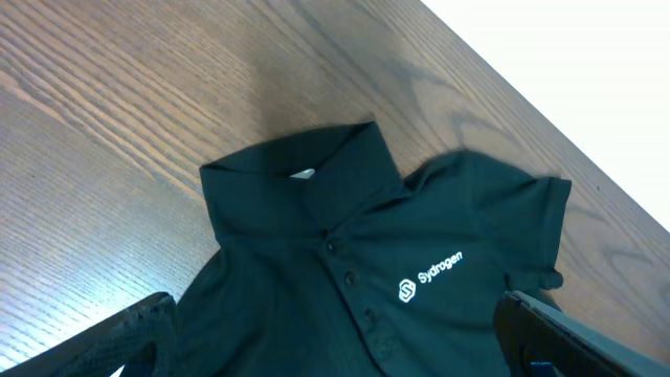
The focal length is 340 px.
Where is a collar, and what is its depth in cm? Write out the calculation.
Pixel: (264, 202)
Opposite edges: (208, 210), (393, 161)
Size in the image = sqrt((393 - 208)**2 + (210 - 161)**2) = 191 px
Actual size ~ 19.5 cm
Depth = focal length * actual size / size in the image = 340 * 19.5 / 191 = 34.7 cm
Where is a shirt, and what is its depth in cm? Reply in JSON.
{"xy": [359, 273], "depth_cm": 35.3}
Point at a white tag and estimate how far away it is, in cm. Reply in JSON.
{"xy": [304, 174], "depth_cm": 34.9}
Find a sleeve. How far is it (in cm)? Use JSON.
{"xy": [519, 200], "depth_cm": 43.2}
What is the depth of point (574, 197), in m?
0.475
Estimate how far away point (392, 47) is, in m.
0.398
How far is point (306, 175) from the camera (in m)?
0.349
